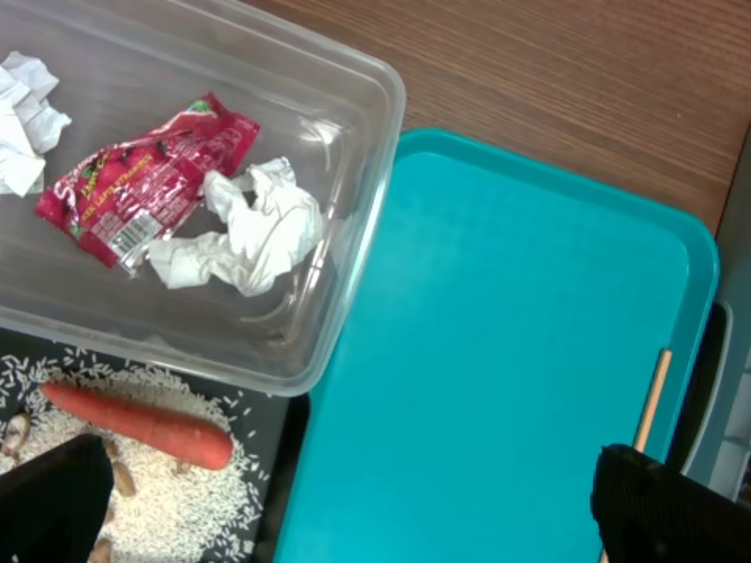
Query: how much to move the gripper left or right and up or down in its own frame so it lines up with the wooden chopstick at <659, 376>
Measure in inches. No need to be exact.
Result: Move the gripper 10 in right and 7 in down.
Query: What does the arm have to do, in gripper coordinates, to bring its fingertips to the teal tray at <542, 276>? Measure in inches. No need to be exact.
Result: In the gripper's own frame, the offset from the fingertips to the teal tray at <542, 276> is 6 in right, 4 in down and 11 in forward.
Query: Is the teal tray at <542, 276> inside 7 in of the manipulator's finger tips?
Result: no
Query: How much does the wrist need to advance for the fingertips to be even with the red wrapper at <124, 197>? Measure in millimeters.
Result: About 242 mm.
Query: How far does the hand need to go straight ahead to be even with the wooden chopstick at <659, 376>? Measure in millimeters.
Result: 273 mm from the fingertips.
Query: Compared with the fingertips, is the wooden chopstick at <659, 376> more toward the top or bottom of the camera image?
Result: The wooden chopstick at <659, 376> is closer to the top edge than the fingertips.
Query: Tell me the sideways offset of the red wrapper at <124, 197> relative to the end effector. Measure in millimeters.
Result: About 146 mm left, I think.
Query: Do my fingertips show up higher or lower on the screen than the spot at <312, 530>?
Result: The fingertips are higher in the frame.
